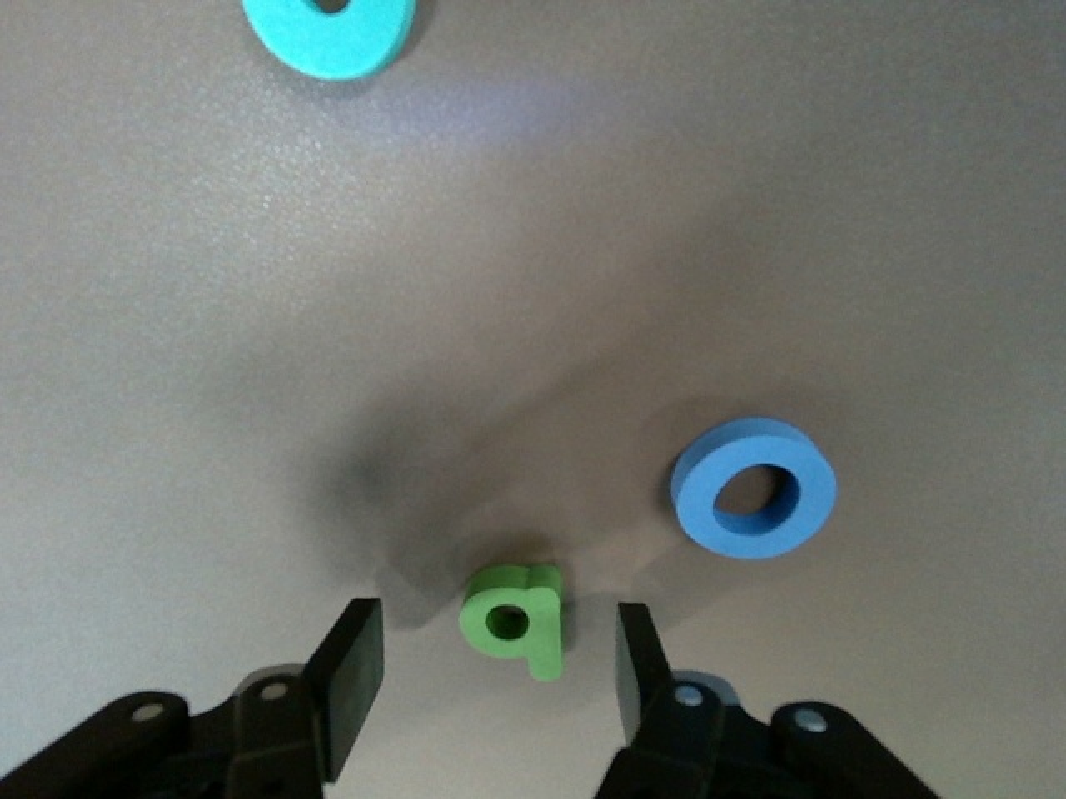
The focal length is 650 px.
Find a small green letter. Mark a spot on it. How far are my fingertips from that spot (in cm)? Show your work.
Where the fingertips would meet: at (497, 650), depth ~ 16.4 cm
Small green letter: at (512, 608), depth ~ 16.1 cm
Ahead = object depth - fingertip depth = 16.1 - 16.4 = -0.3 cm
Right of the fingertips ~ 0.4 cm
Down from the fingertips ~ -1.2 cm
Total distance = sqrt(ahead**2 + right**2 + down**2) = sqrt((-0.3)**2 + 0.4**2 + (-1.2)**2) = 1.3 cm
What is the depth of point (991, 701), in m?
0.174
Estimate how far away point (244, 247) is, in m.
0.118
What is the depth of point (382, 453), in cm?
13.9
